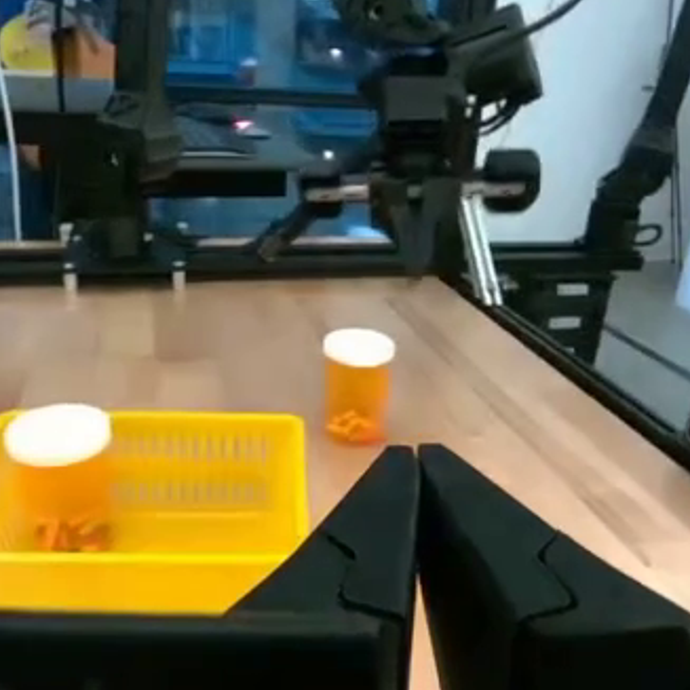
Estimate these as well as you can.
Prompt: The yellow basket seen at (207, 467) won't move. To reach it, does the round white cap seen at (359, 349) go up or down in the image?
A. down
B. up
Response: A.

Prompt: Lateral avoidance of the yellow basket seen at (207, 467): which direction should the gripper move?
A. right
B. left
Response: A.

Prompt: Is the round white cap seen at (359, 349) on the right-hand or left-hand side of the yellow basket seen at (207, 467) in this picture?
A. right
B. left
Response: A.

